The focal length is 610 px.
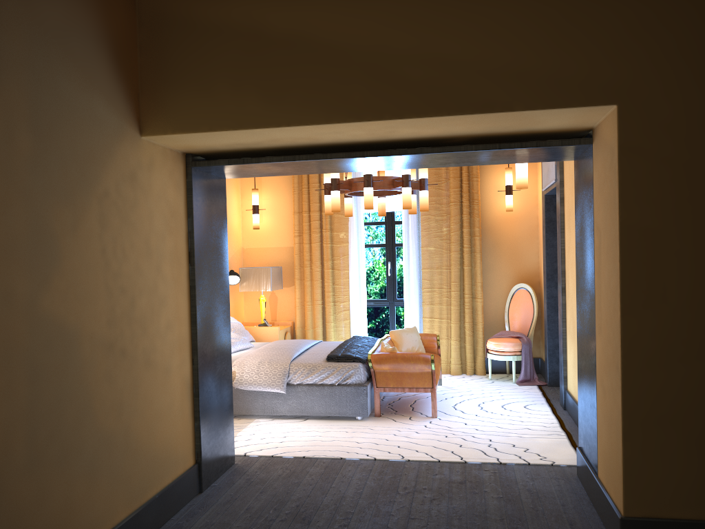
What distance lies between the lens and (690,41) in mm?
2875

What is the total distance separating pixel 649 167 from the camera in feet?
9.59

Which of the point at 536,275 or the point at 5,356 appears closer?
the point at 5,356

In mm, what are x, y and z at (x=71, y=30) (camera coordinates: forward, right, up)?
(2781, -1282, 1124)

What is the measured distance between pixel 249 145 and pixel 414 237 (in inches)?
169

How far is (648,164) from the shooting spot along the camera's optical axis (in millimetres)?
2923

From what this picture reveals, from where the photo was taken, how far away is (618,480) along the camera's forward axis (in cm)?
307

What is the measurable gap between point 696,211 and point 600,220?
52cm

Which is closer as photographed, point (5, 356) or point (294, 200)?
point (5, 356)

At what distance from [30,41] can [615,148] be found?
2.68m

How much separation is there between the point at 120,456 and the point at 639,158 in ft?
9.71

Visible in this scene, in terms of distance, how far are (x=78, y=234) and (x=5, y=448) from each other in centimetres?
98

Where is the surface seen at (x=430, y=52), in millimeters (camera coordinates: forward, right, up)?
(3085, 395, 1138)

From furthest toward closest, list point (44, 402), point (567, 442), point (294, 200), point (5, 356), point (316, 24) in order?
point (294, 200) > point (567, 442) > point (316, 24) > point (44, 402) > point (5, 356)

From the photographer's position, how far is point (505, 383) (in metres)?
7.10

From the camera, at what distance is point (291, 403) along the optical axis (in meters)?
5.70

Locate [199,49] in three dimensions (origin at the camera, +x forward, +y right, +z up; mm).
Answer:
(3300, -828, 1229)

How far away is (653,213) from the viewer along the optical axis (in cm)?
293

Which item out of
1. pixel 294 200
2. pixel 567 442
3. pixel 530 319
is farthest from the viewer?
pixel 294 200

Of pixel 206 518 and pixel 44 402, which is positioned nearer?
pixel 44 402

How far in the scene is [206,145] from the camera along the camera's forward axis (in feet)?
12.1

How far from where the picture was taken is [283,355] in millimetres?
5980

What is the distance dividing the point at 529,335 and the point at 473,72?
4.89 m
